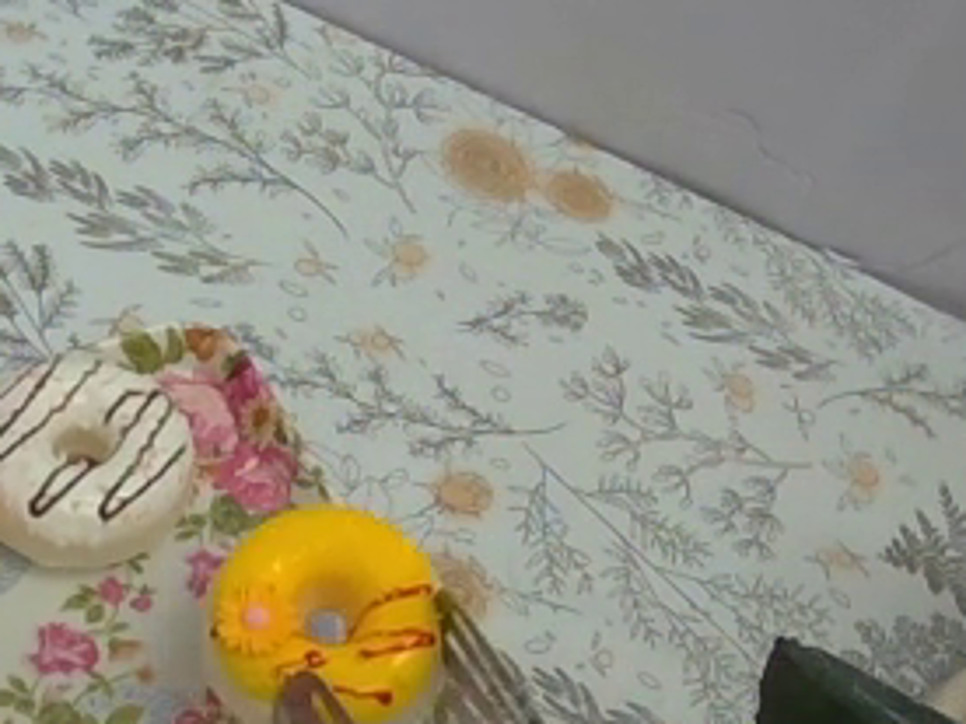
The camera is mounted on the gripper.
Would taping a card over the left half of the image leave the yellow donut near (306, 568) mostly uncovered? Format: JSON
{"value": "no"}
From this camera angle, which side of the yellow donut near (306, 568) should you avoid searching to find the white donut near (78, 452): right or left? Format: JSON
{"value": "right"}
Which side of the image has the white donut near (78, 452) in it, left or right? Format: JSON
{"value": "left"}
